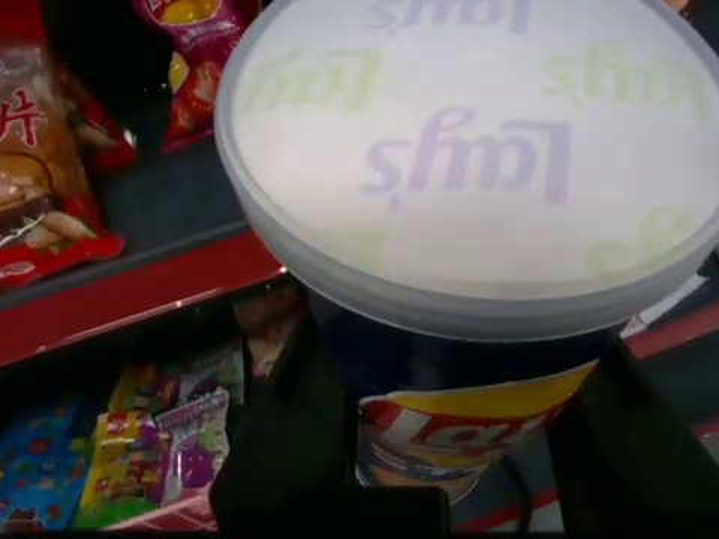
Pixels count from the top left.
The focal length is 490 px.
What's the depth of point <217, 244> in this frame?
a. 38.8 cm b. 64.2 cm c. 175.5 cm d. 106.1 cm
a. 38.8 cm
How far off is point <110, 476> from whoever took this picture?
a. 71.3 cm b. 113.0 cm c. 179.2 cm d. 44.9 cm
a. 71.3 cm
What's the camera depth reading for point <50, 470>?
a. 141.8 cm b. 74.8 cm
b. 74.8 cm
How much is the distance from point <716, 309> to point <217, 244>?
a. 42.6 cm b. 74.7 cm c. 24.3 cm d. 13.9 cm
b. 74.7 cm
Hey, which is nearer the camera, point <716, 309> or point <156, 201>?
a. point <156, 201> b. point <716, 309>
a. point <156, 201>
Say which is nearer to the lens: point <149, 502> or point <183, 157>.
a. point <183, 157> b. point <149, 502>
a. point <183, 157>
